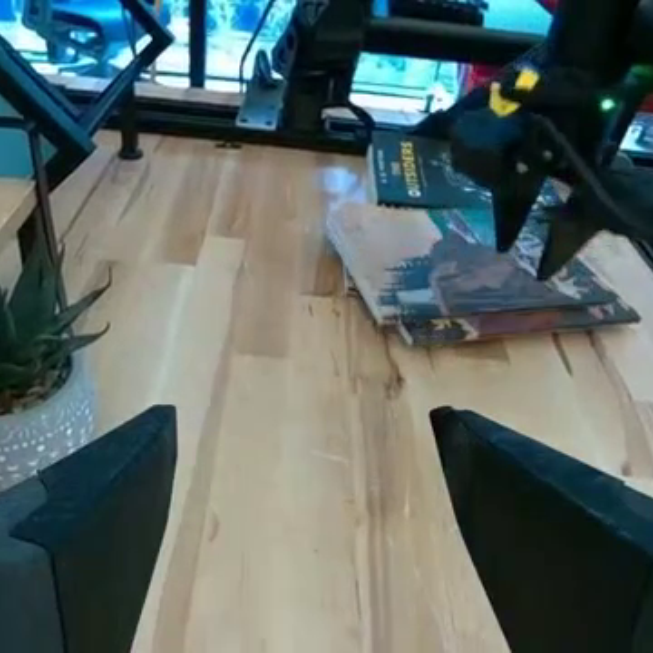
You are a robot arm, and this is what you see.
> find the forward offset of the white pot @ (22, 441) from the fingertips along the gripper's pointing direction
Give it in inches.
7.2 inches
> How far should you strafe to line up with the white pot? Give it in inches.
left 5.5 inches
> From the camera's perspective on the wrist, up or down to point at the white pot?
down
